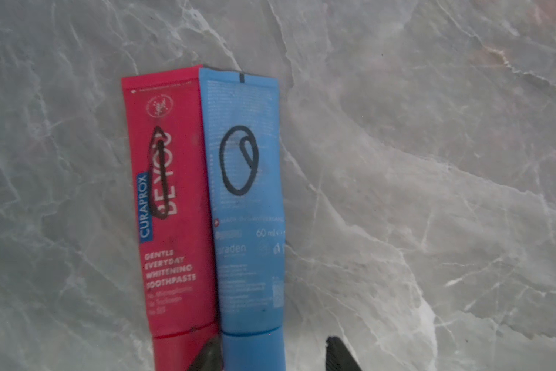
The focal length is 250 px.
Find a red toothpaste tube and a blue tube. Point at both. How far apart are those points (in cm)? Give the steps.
Red toothpaste tube: at (162, 97), depth: about 13.6 cm
Blue tube: at (238, 97), depth: about 13.4 cm
Offset across the image: about 4.2 cm
Depth offset = 13.6 - 13.4 = 0.2 cm
Straight-line distance = sqrt(offset across the image^2 + depth offset^2) = sqrt(4.2^2 + 0.2^2) = 4.2 cm
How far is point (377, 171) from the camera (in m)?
0.149
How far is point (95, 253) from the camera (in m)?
0.129
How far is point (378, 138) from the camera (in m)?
0.152
